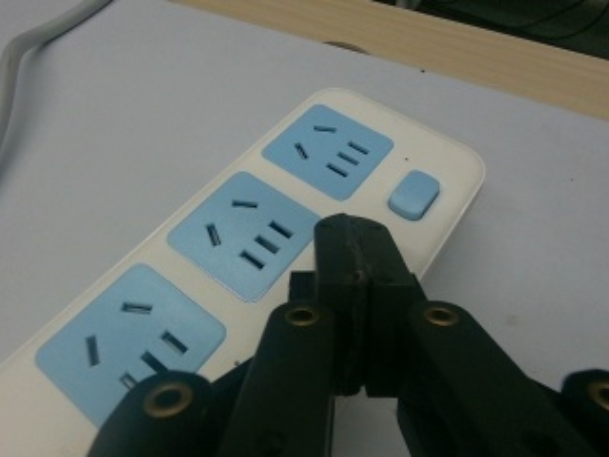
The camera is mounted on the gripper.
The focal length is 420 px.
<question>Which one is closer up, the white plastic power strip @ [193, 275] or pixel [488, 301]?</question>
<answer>the white plastic power strip @ [193, 275]</answer>
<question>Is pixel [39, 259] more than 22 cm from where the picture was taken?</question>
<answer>no</answer>
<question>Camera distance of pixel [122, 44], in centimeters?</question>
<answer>about 22.2 cm</answer>
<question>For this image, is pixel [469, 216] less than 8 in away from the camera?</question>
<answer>yes</answer>
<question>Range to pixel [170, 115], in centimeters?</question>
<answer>about 19.2 cm</answer>
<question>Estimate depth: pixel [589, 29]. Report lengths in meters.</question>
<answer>about 1.042 m</answer>
